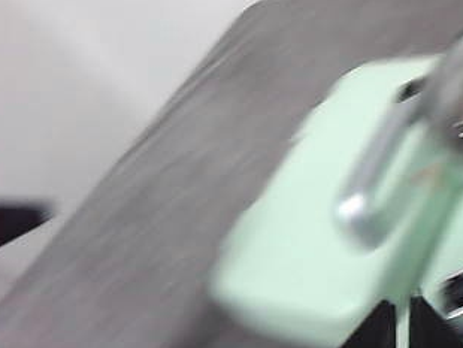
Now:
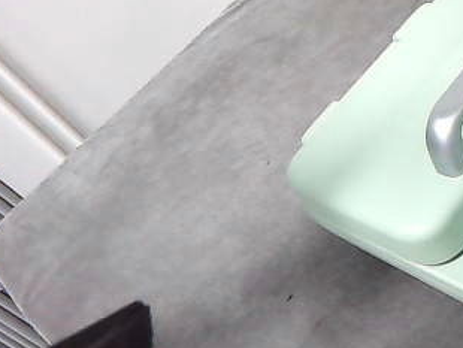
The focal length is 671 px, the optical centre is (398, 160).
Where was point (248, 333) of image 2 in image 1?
out of view
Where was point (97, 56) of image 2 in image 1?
hidden
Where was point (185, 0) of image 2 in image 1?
[95, 139]
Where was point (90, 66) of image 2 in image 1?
hidden
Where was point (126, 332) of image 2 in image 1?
on the gripper
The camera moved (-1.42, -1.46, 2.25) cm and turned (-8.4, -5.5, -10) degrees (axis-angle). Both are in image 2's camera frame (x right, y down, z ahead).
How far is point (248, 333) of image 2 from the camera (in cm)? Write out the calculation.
Same point in image 1: out of view, so can't triangulate
Depth by eye ≈ 53.9 cm
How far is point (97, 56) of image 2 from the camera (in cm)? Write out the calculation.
Same point in image 1: hidden, so can't triangulate
Depth by eye ≈ 137.5 cm
